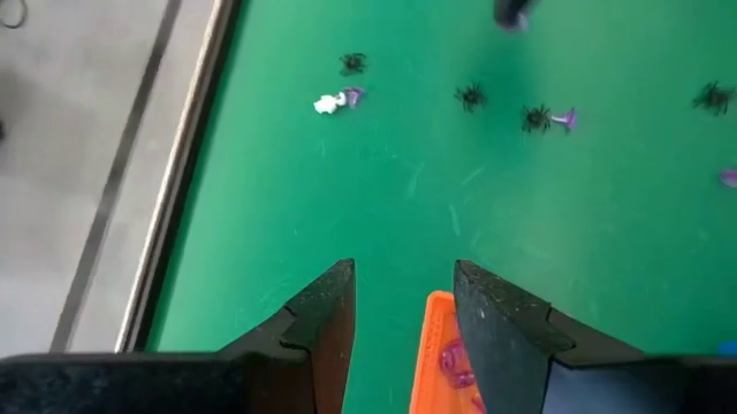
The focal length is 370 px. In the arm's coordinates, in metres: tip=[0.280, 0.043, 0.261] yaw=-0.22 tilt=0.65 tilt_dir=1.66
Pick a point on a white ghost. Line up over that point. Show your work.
White ghost: at (326, 105)
Going straight down, the gripper lands at: (441, 297)
Offset right in the image ≈ -0.121 m
Offset up in the image ≈ 0.217 m
Image right, in the arm's axes = (cos(yaw), sin(yaw)) = (cos(-0.22), sin(-0.22)) = (0.976, -0.218)
Image up, in the arm's axes = (-sin(yaw), cos(yaw)) = (0.218, 0.976)
Move = offset right * image right + offset up * image up = -0.121 * (0.976, -0.218) + 0.217 * (0.218, 0.976) = (-0.071, 0.238) m
Goal = tip + move = (0.280, 0.043) + (-0.071, 0.238) = (0.209, 0.281) m
Length of the move = sqrt((-0.071)^2 + 0.238^2) = 0.248 m
Lined up to begin with (within 0.02 m)? 0.248 >= 0.02, so no
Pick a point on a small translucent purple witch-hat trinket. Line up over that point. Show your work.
Small translucent purple witch-hat trinket: at (569, 120)
Going straight down, the gripper lands at: (441, 297)
Offset right in the image ≈ 0.131 m
Offset up in the image ≈ 0.172 m
Image right, in the arm's axes = (cos(yaw), sin(yaw)) = (cos(-0.22), sin(-0.22)) = (0.976, -0.218)
Image up, in the arm's axes = (-sin(yaw), cos(yaw)) = (0.218, 0.976)
Move = offset right * image right + offset up * image up = 0.131 * (0.976, -0.218) + 0.172 * (0.218, 0.976) = (0.165, 0.139) m
Goal = tip + move = (0.280, 0.043) + (0.165, 0.139) = (0.445, 0.182) m
Length of the move = sqrt(0.165^2 + 0.139^2) = 0.216 m
Lined up to begin with (within 0.02 m)? 0.216 >= 0.02, so no
